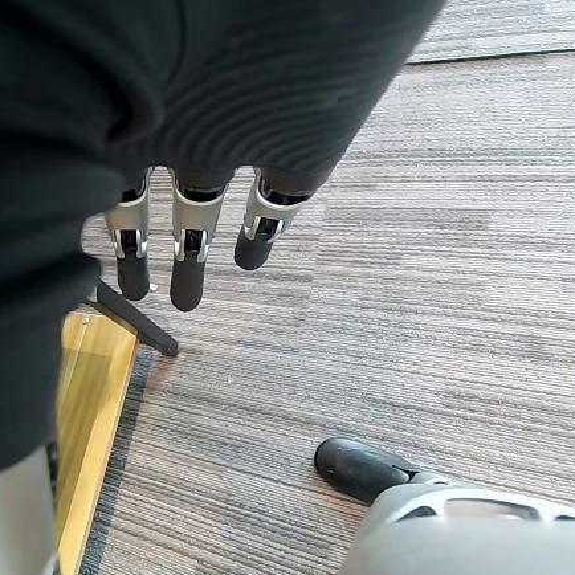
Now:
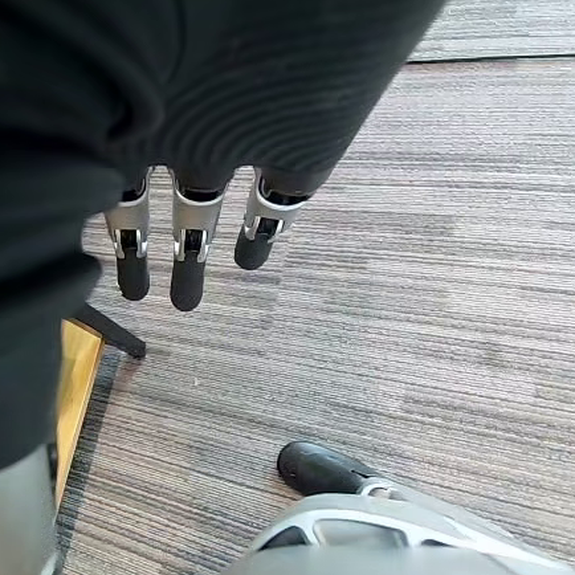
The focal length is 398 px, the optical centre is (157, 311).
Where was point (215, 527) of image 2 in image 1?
[252, 525]
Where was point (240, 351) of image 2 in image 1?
[273, 349]
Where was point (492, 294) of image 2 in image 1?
[532, 287]
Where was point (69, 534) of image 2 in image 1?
[105, 530]
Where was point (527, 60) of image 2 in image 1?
[558, 54]
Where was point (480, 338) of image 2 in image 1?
[521, 331]
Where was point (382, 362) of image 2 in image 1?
[420, 357]
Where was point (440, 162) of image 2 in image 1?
[472, 157]
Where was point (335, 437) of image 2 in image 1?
[374, 433]
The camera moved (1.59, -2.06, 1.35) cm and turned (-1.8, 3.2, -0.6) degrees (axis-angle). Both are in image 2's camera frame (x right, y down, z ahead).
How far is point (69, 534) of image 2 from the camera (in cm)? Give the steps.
Same point in image 1: (105, 530)
Lens distortion: small
With the camera's turn undone = (105, 530) rotated by (1.8, -3.2, 0.6) degrees = (81, 515)
Parallax in y = 515 − 534 = -19 px
Pixels from centre = 515 − 311 = 204 px
Depth = (focal length × move down − pixels from centre × move ahead) / parallax = (398 × (-2.06) − 204 × 1.35) / (-19) = (-819.88 − 275.4) / (-19) = -1095.28 / (-19) = 57.6 cm
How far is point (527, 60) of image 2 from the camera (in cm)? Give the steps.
Same point in image 1: (558, 54)
Lens distortion: too large to triangulate
Depth ≈ 55.5 cm
